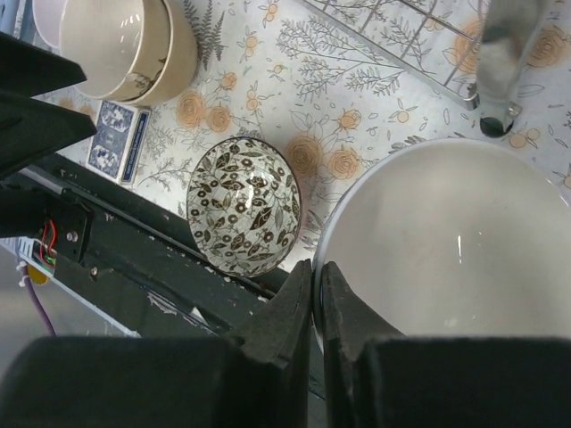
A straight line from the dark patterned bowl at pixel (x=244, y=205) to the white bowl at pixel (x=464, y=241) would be 24.5 centimeters long.
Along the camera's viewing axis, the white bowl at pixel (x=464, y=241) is 16.5 centimeters out.
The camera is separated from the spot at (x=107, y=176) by 46.6 centimeters.
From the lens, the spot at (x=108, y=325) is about 50.1 centimeters away.
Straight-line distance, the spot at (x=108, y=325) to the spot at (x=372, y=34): 45.2 centimeters.
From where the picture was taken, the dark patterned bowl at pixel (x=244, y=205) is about 37.8 centimeters away.
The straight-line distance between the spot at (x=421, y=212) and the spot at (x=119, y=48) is 37.3 centimeters.
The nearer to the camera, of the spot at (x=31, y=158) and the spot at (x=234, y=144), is the spot at (x=31, y=158).
